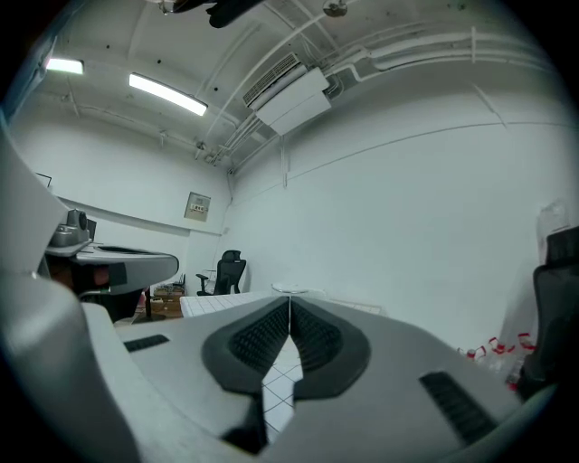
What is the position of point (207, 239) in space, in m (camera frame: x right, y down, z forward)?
(-1.654, 0.196, 2.479)

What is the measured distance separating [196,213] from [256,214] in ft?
4.318

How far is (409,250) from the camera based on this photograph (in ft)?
2.539

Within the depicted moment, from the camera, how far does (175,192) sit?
2.036 m

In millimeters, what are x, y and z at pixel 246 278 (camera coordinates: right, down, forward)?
(-668, 756, 1955)

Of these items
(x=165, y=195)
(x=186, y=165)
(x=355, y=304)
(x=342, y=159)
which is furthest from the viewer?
(x=186, y=165)

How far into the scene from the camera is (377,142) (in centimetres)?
103.8

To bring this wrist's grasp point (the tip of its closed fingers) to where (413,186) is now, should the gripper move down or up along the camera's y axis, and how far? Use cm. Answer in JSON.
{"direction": "up", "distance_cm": 37.9}

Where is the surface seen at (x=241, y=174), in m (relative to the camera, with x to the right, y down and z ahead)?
(-1.106, -1.242, 2.837)

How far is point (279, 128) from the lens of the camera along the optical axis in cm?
164.3

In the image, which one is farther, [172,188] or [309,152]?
[172,188]

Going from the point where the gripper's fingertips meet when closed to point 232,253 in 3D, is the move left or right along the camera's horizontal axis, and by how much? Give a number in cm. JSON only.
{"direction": "left", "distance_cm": 77.5}

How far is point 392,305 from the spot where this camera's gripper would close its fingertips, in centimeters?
109.8

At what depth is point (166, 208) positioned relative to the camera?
1914 millimetres

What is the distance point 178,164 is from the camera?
206.4 cm

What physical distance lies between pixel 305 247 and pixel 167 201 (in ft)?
8.268

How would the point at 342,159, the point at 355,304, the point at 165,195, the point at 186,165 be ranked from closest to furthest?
the point at 355,304 < the point at 342,159 < the point at 165,195 < the point at 186,165

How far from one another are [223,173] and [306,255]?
2.697 meters

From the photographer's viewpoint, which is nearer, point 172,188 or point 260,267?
point 260,267

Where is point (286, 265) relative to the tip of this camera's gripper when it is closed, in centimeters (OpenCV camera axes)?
(-3.9, 35.1, 138.9)

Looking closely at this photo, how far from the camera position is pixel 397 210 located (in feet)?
2.862

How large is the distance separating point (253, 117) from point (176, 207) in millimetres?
2036

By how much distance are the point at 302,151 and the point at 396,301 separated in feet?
6.439

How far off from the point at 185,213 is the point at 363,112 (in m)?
3.174

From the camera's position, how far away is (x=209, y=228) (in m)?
2.504

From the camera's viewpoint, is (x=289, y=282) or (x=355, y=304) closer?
(x=355, y=304)

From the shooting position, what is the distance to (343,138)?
4.353 ft
